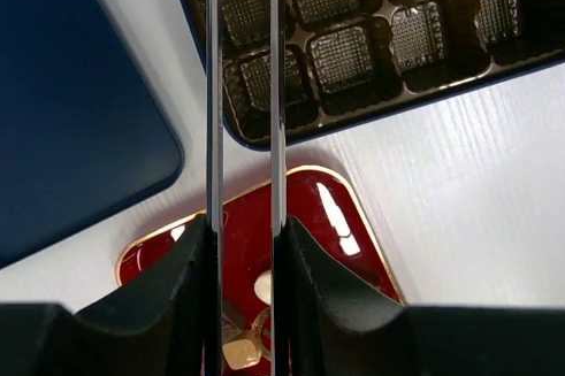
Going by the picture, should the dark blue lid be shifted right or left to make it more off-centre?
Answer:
Left
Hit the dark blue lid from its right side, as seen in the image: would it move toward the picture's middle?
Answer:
No
